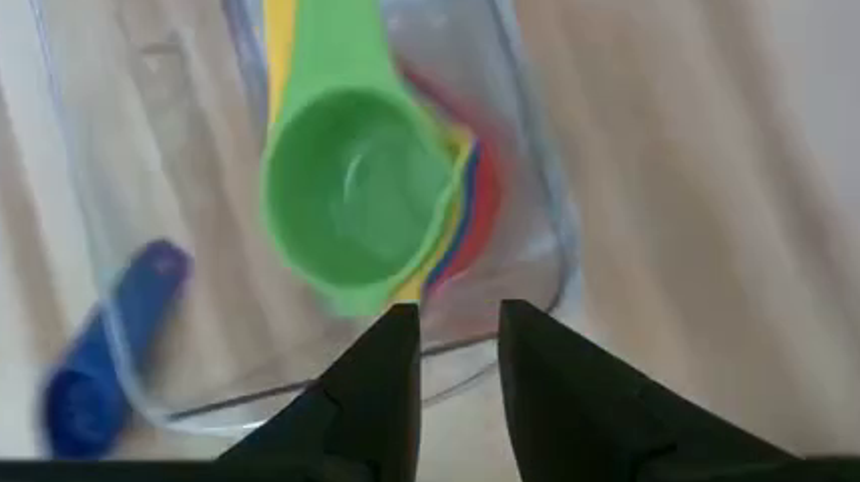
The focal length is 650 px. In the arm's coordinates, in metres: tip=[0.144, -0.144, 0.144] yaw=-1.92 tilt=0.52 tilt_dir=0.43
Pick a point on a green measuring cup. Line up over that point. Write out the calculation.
Green measuring cup: at (362, 173)
Going straight down, the gripper lands at: (576, 270)
Gap right in the image ≈ -0.085 m
Gap up in the image ≈ 0.040 m
Image right, in the arm's axes = (cos(yaw), sin(yaw)) = (cos(-1.92), sin(-1.92)) = (-0.342, -0.940)
Image up, in the arm's axes = (-sin(yaw), cos(yaw)) = (0.940, -0.342)
Move = gap right × image right + gap up × image up = -0.085 × (-0.342, -0.940) + 0.040 × (0.940, -0.342) = (0.067, 0.066) m
New position = tip + move = (0.144, -0.144) + (0.067, 0.066) = (0.211, -0.078) m
Length of the move = √(0.067² + 0.066²) = 0.094 m
Lined up before the move (within 0.02 m)? 0.094 ≥ 0.02, so no
